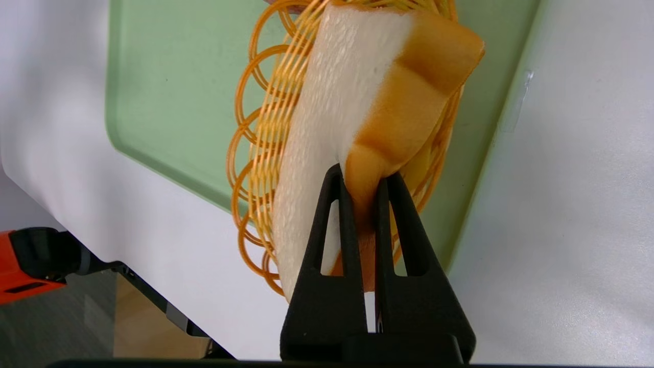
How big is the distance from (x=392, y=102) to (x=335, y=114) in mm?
36

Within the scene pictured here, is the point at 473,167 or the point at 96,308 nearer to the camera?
the point at 473,167

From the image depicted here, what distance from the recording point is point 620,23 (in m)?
0.140

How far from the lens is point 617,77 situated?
14.2 centimetres

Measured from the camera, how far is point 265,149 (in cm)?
19.8

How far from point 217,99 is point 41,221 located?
0.474 metres

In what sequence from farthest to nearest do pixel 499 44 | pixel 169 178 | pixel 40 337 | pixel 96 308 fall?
pixel 40 337, pixel 96 308, pixel 169 178, pixel 499 44

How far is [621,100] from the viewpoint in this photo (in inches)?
5.61

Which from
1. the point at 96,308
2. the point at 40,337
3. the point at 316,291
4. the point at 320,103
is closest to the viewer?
the point at 316,291

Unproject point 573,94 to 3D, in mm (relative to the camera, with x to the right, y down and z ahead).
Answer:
(112, -42, 151)

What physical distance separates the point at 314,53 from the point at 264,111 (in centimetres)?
5.3

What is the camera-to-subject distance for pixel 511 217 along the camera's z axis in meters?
0.170

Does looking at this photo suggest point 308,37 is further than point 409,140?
Yes

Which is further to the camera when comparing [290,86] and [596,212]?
[290,86]

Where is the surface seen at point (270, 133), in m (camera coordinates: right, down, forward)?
(-0.035, -0.031, 0.196)

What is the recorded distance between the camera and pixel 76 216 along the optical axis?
462 millimetres

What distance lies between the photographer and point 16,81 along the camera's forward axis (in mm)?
526

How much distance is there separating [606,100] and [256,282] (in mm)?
255

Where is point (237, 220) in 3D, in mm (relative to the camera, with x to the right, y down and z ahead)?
(-55, 20, 198)

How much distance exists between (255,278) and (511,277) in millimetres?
191

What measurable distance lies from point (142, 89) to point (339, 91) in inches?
11.57

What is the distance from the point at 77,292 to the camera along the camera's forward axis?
2.125 meters

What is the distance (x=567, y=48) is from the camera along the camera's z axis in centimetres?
15.1
